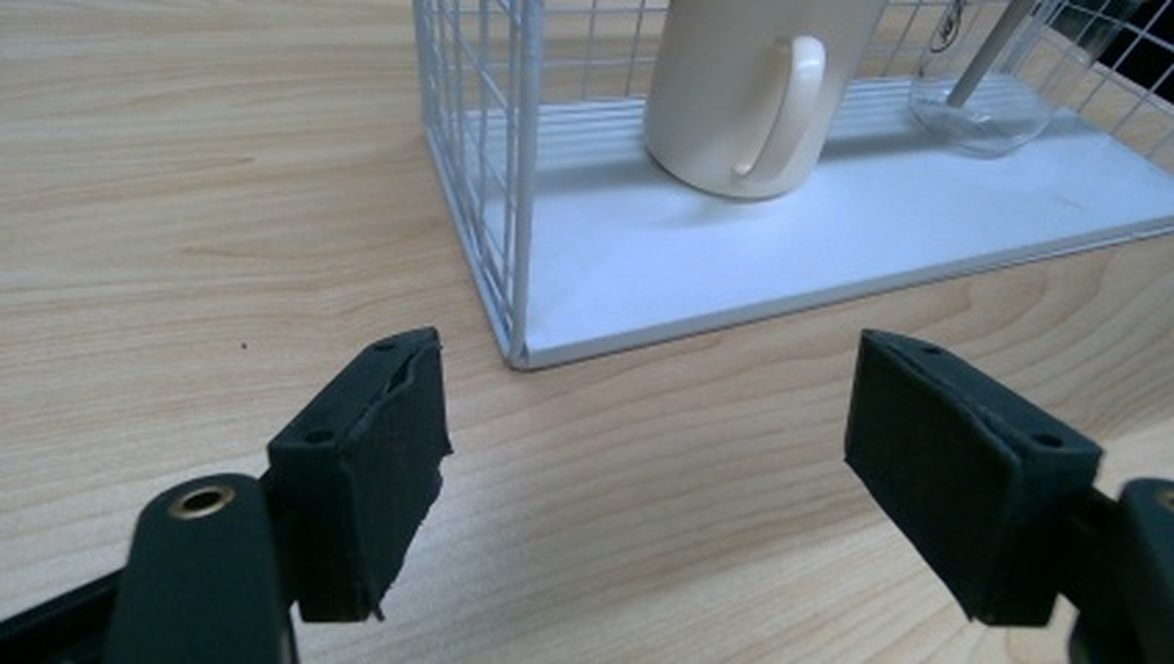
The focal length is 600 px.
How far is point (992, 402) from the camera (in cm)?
7.4
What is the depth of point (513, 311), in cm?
19.5
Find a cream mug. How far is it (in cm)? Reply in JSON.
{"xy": [757, 56], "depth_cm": 22.0}
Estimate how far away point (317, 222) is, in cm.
25.1
